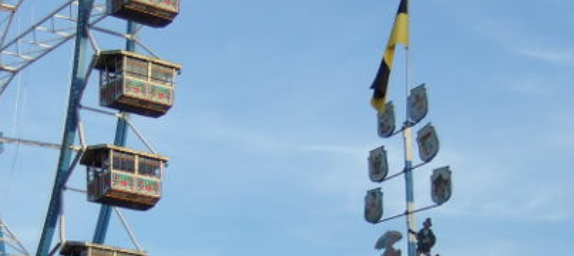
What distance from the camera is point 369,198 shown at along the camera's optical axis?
35.3 metres

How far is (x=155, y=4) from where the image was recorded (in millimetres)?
38210

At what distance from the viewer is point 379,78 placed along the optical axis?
3616 centimetres

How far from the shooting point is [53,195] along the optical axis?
124 ft

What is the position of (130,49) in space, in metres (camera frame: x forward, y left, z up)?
(38.79, 4.18, 2.11)

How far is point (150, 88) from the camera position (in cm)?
3797

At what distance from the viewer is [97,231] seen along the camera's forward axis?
3826cm

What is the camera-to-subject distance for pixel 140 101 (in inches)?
1485

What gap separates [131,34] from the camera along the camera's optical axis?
3902 cm

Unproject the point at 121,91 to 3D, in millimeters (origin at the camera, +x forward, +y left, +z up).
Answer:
(37335, 4244, 936)

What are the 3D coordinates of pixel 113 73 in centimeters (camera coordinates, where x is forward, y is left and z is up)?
(3772, 451, 143)

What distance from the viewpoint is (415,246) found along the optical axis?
32.7 m
